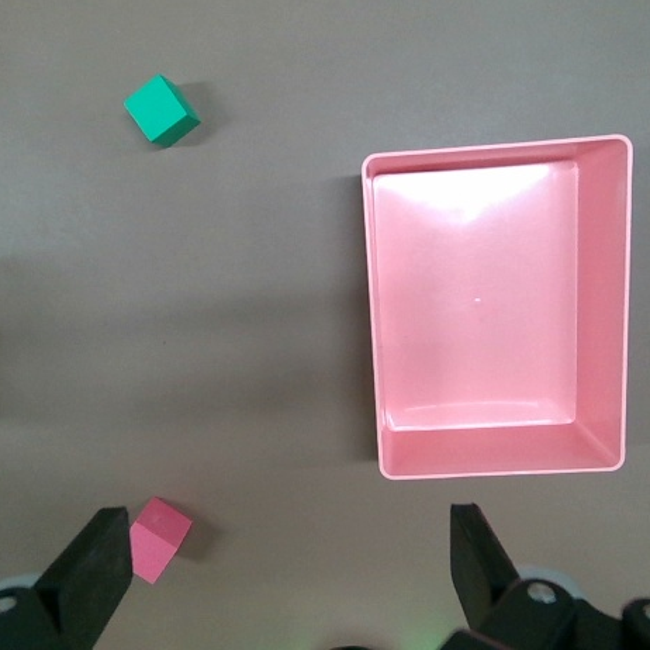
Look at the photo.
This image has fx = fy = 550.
With x growing to the right, is centre_x minus the pink cube @ x=159, y=529's x greater than zero?

yes

Reading the picture upward from its lower edge, which comes last, the pink cube @ x=159, y=529 or the green cube @ x=159, y=107?

the green cube

